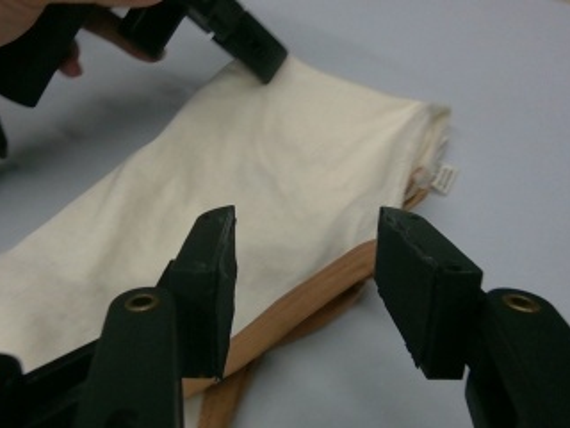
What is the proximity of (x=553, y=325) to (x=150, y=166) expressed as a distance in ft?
0.604

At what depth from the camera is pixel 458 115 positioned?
9.12 inches

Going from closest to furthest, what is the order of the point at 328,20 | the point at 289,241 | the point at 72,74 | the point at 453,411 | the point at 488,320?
the point at 488,320, the point at 453,411, the point at 289,241, the point at 72,74, the point at 328,20

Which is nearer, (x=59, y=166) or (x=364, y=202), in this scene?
(x=364, y=202)

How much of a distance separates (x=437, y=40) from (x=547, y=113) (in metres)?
0.091

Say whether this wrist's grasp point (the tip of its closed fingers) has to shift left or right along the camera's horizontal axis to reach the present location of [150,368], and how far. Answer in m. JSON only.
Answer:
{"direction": "left", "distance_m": 0.024}

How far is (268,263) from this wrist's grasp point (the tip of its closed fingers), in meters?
0.061

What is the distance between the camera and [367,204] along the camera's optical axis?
0.606 ft

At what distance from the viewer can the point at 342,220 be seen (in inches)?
7.08

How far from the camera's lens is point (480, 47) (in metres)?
0.270

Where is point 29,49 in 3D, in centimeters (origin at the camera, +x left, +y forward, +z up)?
(11.6, 17.1, 7.5)

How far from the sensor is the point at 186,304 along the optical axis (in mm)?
71

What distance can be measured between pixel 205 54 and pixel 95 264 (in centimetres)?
17.2

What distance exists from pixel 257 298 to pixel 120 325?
103 mm

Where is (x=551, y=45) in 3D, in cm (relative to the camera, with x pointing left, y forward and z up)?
(-18.2, 26.8, 11.5)

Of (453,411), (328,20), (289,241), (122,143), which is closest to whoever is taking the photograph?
(453,411)

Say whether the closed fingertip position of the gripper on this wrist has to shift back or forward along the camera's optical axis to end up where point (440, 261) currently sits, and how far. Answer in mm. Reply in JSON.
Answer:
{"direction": "back", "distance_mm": 40}

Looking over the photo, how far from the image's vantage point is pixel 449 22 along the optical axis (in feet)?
0.946

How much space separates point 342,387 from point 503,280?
8.5 cm

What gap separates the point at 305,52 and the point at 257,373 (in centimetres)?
21.5

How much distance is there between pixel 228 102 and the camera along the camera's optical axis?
0.737 ft

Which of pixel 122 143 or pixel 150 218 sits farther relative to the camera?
pixel 122 143

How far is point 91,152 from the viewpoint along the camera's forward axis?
0.221 metres

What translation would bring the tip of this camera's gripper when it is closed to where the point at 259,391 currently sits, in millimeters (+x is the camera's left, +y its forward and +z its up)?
(15, 35, -61)

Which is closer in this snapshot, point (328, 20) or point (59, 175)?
point (59, 175)

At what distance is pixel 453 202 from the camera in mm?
196

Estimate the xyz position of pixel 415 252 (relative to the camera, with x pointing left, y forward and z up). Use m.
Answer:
(-0.026, 0.078, -0.008)
